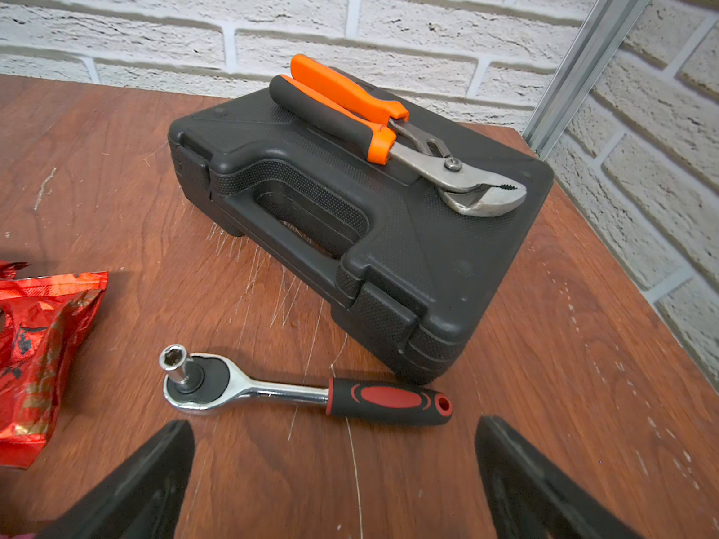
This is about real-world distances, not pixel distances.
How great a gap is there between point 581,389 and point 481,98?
0.344 meters

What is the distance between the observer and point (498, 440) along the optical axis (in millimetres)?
88

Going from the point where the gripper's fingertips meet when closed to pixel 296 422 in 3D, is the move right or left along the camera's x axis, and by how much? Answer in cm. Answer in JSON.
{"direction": "left", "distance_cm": 2.6}

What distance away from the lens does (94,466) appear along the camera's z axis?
0.421 feet

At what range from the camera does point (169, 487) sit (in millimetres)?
81

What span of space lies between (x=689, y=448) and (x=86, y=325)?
0.349 metres

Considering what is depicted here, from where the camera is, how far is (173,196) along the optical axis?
238 mm

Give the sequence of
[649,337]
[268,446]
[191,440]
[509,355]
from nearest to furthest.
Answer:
[191,440]
[268,446]
[509,355]
[649,337]

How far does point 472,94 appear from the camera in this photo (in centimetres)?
39.8

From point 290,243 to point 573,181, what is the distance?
0.412m

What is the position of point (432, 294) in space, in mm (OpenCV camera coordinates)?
(32, 10, 139)

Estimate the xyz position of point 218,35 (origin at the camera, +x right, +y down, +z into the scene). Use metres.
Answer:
(-0.158, -0.244, 0.324)

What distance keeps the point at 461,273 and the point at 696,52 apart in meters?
0.337

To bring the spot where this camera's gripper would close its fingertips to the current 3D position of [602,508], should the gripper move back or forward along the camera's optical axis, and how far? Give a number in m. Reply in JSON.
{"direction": "back", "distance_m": 0.030}

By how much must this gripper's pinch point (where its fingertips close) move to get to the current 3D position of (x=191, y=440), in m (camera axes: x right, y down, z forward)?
(-0.049, 0.003, 0.000)

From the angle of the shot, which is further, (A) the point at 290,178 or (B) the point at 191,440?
(A) the point at 290,178

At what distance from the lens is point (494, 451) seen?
0.090 meters

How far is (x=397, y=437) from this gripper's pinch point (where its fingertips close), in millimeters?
73

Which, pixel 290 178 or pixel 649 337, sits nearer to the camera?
pixel 290 178

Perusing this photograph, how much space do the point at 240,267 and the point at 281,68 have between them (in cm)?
26.9

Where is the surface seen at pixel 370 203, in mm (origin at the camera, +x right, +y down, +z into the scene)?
(5, -35, 172)

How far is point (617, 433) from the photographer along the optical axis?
187 mm

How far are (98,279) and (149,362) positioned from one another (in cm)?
5.8

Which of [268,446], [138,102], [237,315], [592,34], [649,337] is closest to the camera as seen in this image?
[268,446]

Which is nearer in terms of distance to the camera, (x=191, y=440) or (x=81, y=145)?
(x=191, y=440)

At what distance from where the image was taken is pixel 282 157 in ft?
0.619

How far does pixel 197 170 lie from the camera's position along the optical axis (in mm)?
187
